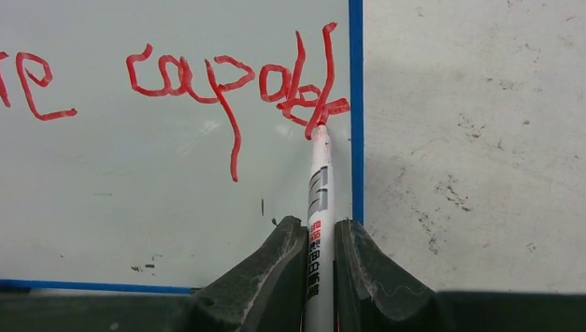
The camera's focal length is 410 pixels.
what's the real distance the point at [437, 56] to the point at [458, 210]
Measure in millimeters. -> I get 136 millimeters.
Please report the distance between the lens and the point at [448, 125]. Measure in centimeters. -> Estimated at 30.4 centimeters.
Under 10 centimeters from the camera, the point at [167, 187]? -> no
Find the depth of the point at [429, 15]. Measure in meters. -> About 0.352 meters.
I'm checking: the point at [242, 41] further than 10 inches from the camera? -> no
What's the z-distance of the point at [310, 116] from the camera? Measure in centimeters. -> I'd say 19.7 centimeters.
